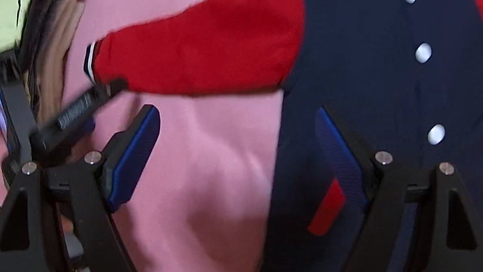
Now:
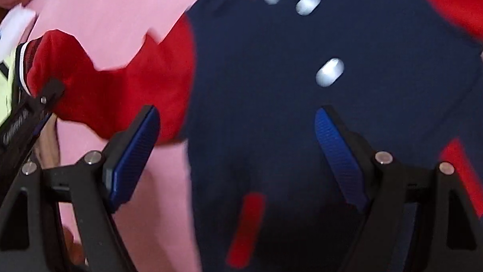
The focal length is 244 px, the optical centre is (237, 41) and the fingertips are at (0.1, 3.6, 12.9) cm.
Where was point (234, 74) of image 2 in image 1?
[348, 34]
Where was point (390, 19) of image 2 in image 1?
[461, 27]
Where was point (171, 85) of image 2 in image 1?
[283, 30]
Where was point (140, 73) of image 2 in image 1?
[245, 9]
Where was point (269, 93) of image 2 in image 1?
[377, 59]
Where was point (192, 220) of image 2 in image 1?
[272, 179]
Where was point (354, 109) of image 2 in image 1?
[436, 86]
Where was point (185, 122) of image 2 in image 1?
[292, 71]
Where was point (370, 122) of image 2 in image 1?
[445, 99]
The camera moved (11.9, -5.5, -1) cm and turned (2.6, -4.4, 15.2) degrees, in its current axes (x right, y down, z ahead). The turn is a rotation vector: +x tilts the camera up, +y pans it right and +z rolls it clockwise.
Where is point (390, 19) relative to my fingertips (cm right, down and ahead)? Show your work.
Match in image 1: (461, 27)
Lens distortion: too large to triangulate
Estimated depth ≈ 17.3 cm
Right of the camera ≈ 12.6 cm
Down from the camera ≈ -1.8 cm
From the fingertips = (right, down, depth) - fingertips = (12.6, -1.8, 17.3) - (0.1, 3.6, 12.9) = (12.5, -5.4, 4.4) cm
Is that point where the fingertips would close? no
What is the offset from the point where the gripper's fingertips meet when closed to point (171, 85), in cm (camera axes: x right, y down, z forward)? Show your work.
Match in image 1: (283, 30)
Lens distortion: small
With the camera's turn undone = (283, 30) rotated by (-2.6, 4.4, -15.2) degrees = (299, 27)
Disparity in x = 299 - 171 = 128 px
Pixels from centre = 299 - 237 = 62 px
Depth = (focal length * move right - pixels from centre * move ahead) / disparity = (244 * 11.9 - 62 * (-1)) / 128 = (2903.6 - (-62)) / 128 = 2965.6 / 128 = 23.2 cm
Right of the camera ≈ -6.5 cm
Down from the camera ≈ 4.4 cm
From the fingertips = (right, down, depth) - fingertips = (-6.5, 4.4, 23.2) - (0.1, 3.6, 12.9) = (-6.6, 0.8, 10.3) cm
Is that point where the fingertips would close? no
